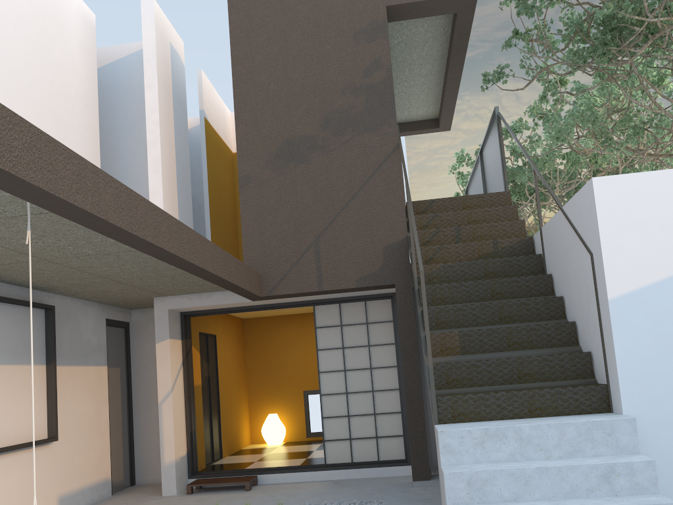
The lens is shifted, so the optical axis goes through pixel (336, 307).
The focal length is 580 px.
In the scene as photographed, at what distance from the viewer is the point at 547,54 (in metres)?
6.67

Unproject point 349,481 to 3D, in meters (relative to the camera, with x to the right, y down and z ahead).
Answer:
(0.14, 1.89, 6.31)

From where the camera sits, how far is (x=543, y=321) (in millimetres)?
4582

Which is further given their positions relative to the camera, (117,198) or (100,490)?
(100,490)

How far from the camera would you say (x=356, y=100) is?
6202 mm

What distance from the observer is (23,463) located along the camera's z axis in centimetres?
510

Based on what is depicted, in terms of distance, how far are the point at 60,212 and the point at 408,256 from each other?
12.5 feet

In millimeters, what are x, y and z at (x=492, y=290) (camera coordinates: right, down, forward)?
(1318, -138, 4898)

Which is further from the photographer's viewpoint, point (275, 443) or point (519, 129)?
point (519, 129)

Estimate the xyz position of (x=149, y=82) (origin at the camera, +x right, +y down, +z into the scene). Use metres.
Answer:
(-2.20, -2.65, 6.84)

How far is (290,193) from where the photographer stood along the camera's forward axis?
6.18 m

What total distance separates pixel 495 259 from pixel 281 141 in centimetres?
266

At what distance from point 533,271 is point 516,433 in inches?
81.3

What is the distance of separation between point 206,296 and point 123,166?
248cm

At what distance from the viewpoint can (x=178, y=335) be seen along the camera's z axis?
266 inches

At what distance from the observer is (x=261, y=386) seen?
9523mm

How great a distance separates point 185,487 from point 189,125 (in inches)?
251

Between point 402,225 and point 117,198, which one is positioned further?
point 402,225

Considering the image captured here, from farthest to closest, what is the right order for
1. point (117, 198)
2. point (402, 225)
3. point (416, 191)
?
point (416, 191) > point (402, 225) > point (117, 198)

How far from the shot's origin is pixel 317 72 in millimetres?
6289

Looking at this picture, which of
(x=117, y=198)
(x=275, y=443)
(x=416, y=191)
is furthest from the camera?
(x=416, y=191)

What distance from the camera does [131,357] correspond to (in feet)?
24.2

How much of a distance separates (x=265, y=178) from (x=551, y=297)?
323cm
